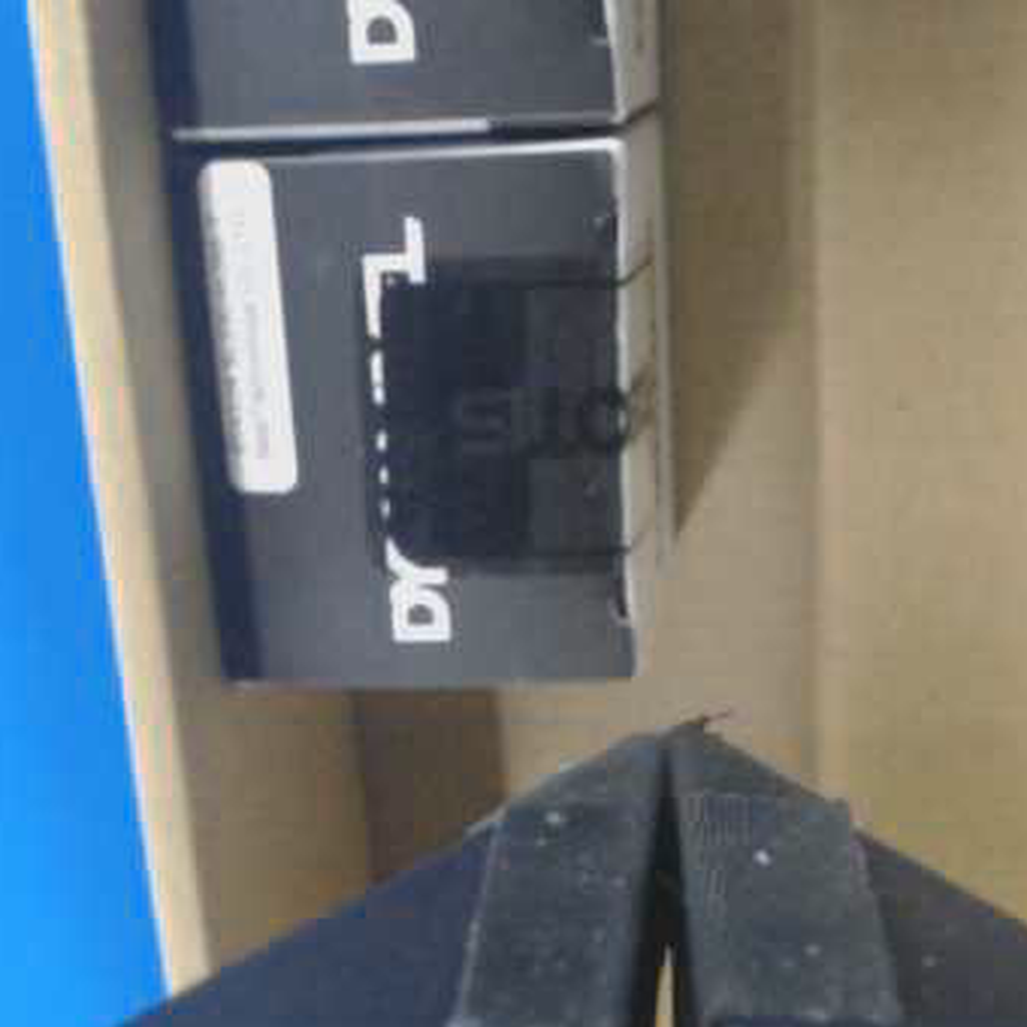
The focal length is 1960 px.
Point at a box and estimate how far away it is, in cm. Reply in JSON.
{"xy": [430, 370], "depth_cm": 21.1}
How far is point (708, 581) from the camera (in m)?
0.273
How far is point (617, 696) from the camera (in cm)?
28.0
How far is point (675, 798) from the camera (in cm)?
14.0
